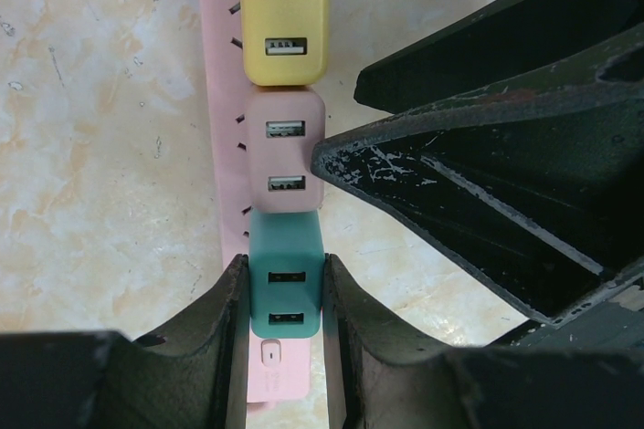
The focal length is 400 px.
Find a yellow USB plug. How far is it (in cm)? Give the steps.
Pixel: (283, 17)
Edges: (243, 40), (327, 40)
Size in pixels = 327 − 243 = 84 px
Actual size ≈ 2.5 cm
Distance = focal length × actual size ÷ size in pixels = 400 × 2.5 ÷ 84 = 11.9 cm
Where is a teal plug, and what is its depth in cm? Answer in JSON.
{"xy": [286, 238], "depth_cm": 13.3}
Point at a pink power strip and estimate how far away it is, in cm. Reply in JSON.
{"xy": [278, 381], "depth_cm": 22.5}
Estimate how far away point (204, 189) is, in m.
0.21
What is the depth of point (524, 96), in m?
0.08
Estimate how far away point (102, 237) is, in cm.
21.4
